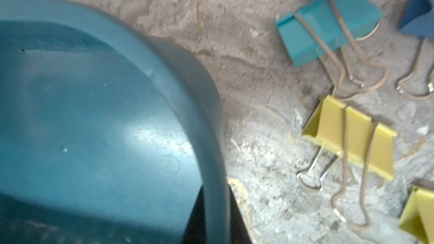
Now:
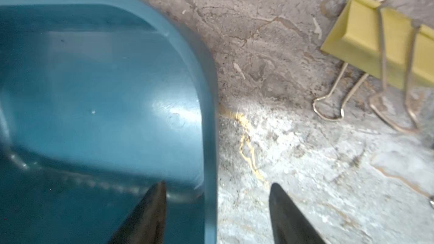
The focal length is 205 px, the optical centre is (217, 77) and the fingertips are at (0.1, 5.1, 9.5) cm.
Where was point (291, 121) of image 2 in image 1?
[280, 188]
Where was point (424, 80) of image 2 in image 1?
[378, 175]
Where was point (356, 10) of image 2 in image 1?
[326, 110]
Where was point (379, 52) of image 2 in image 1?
[343, 150]
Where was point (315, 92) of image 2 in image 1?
[299, 166]
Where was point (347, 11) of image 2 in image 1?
[319, 111]
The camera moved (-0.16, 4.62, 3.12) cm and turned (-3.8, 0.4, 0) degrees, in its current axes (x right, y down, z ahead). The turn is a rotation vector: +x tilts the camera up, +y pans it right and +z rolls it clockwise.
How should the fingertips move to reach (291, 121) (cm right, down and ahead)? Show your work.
In image 1: (280, 188)
Lens distortion: small, but non-square pixels can throw off triangulation
Depth ≈ 14.5 cm
Right of the camera ≈ 5.2 cm
Down from the camera ≈ 2.9 cm
Offset = (right, down, depth) - fingertips = (5.2, 2.9, 14.5) - (0.1, 5.1, 9.5) = (5.1, -2.2, 5.0) cm
Between the fingers? no
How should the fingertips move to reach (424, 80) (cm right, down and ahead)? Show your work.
In image 1: (378, 175)
Lens distortion: small, but non-square pixels can throw off triangulation
Depth ≈ 10.1 cm
Right of the camera = (x - centre x) × depth / focal length = (424 - 217) × 10.1 / 205 = 10.2 cm
Down from the camera = (y - centre y) × depth / focal length = (80 - 77) × 10.1 / 205 = 0.1 cm
Offset = (right, down, depth) - fingertips = (10.2, 0.1, 10.1) - (0.1, 5.1, 9.5) = (10.1, -5.0, 0.6) cm
Between the fingers? no
